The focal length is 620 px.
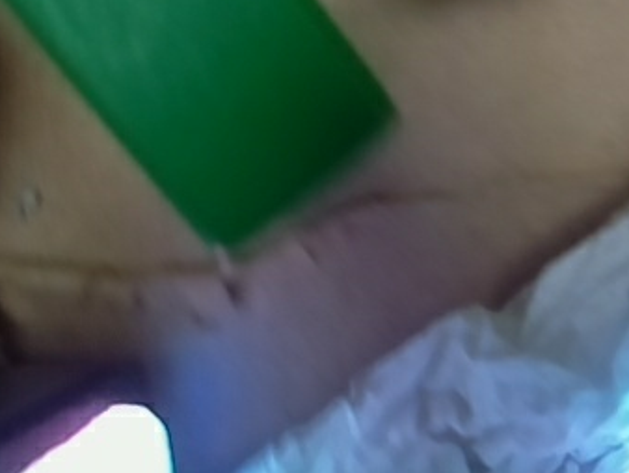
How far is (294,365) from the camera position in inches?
2.77

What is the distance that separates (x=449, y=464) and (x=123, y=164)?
49 millimetres

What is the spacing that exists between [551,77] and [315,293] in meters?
0.034

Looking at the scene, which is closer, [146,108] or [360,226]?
[146,108]

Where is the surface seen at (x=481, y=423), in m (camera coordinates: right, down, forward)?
(0.018, 0.021, 0.068)

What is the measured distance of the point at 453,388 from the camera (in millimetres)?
68

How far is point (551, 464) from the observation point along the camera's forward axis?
68 mm

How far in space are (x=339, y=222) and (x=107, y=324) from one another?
28mm

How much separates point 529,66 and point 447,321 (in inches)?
1.13

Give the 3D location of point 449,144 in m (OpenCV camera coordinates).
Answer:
(0.014, -0.010, 0.063)

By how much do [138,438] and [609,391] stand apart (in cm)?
5.1

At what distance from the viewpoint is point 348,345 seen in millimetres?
69

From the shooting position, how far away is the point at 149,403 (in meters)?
0.072

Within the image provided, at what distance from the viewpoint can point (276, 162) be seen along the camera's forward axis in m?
0.035

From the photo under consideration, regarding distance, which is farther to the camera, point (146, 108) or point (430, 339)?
point (430, 339)

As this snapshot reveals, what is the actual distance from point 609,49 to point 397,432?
48 millimetres

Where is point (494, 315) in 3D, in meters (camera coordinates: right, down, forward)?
(0.020, 0.009, 0.067)

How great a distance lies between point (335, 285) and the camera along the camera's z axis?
68 mm

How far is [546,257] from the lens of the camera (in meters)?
0.066

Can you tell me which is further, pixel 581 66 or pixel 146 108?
pixel 581 66

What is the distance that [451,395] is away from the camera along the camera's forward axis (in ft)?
0.224
